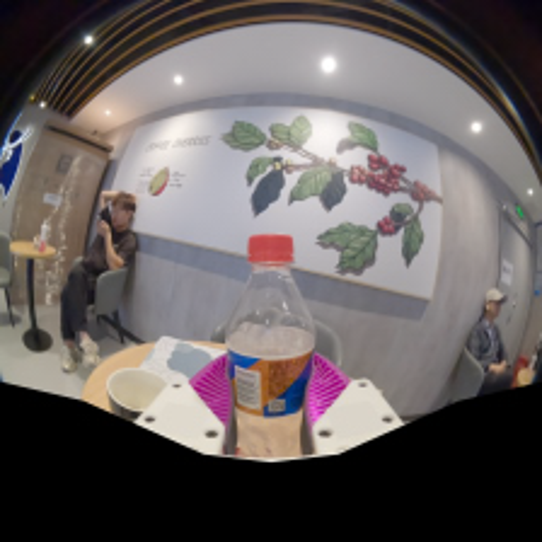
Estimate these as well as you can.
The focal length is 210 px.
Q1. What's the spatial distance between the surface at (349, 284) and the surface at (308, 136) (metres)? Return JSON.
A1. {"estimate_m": 1.04}

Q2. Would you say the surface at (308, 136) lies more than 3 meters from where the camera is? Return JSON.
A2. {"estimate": false}

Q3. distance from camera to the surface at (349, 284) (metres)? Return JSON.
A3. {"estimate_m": 1.23}

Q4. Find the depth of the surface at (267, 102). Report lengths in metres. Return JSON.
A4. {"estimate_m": 1.31}

